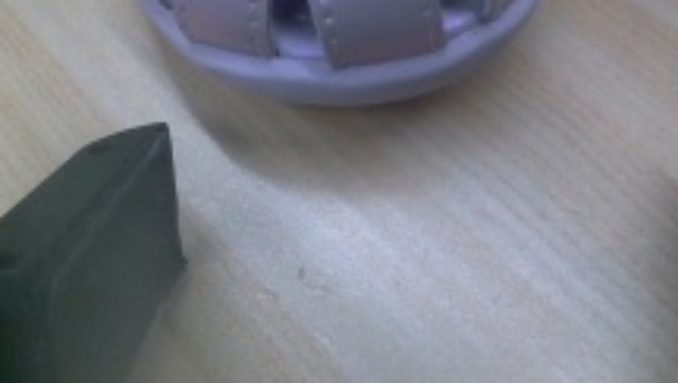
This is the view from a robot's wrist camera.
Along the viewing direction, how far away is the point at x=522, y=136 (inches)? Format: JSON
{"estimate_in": 4.4}
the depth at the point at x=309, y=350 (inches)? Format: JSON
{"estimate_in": 4.0}
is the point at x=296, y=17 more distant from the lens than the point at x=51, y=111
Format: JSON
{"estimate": false}
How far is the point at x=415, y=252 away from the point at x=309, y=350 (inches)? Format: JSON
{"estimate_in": 0.8}
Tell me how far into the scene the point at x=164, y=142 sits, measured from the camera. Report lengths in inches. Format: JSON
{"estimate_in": 3.4}
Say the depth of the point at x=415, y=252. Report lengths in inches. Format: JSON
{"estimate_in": 4.1}
